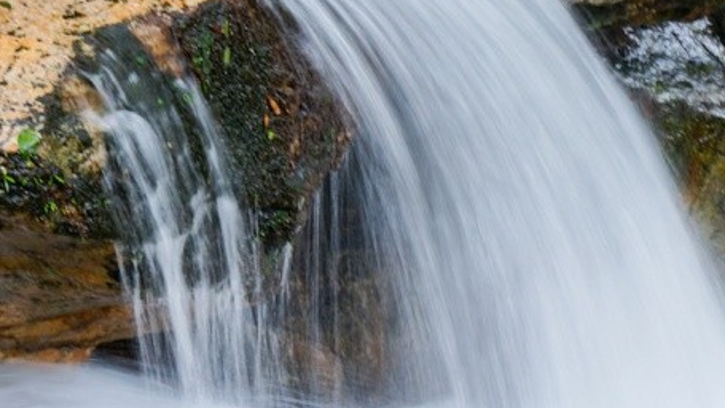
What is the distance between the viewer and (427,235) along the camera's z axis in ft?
13.2

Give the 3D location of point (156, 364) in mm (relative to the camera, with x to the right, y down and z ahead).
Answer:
(-608, 473, 3669)

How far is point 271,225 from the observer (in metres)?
3.28

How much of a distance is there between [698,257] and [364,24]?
197 cm

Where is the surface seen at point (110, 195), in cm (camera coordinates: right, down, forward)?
(-61, -2, 297)

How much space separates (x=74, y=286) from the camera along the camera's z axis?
10.6 feet

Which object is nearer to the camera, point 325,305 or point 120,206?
point 120,206

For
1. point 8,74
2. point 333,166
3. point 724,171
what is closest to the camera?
point 8,74

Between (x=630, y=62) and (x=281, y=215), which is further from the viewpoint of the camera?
(x=630, y=62)

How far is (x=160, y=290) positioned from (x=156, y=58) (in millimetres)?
607

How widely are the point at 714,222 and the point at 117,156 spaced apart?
301 cm

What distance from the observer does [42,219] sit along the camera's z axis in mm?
2911

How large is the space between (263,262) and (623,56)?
8.39 feet

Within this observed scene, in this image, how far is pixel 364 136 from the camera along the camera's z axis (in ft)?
12.1

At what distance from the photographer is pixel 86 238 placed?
2.99m

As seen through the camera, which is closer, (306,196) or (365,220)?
(306,196)

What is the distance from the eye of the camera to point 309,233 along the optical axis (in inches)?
151

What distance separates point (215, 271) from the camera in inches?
129

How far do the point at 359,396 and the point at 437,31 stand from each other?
1.24 m

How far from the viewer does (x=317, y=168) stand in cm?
338

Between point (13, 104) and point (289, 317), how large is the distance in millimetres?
1363

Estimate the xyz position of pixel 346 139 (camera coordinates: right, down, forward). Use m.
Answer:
(-0.05, -0.18, 3.53)

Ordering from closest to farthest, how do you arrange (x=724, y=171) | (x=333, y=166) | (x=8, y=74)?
1. (x=8, y=74)
2. (x=333, y=166)
3. (x=724, y=171)
